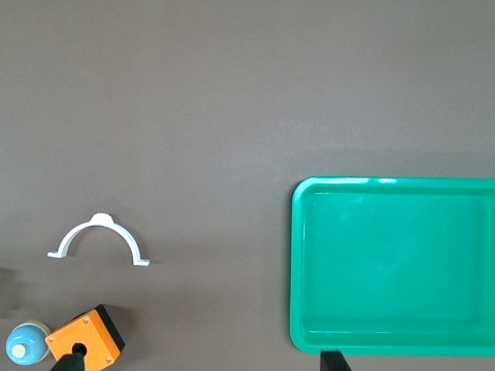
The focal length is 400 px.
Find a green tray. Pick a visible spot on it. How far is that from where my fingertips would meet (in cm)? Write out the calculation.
Where the fingertips would meet: pixel (203, 359), depth ≈ 16.4 cm
Green tray: pixel (404, 261), depth ≈ 60.8 cm
Ahead = object depth - fingertip depth = 60.8 - 16.4 = 44.4 cm
Right of the fingertips ≈ 27.9 cm
Down from the fingertips ≈ 1.3 cm
Total distance = √(ahead² + right² + down²) = √(44.4² + 27.9² + 1.3²) = 52.5 cm
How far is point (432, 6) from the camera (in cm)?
59.1
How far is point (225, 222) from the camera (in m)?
0.61
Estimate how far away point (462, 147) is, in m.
0.60
